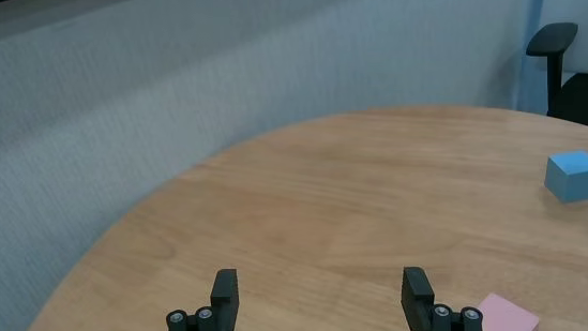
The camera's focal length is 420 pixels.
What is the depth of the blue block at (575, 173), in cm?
36.9
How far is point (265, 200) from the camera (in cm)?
44.9
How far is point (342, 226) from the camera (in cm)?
38.8
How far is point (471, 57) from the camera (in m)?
1.037
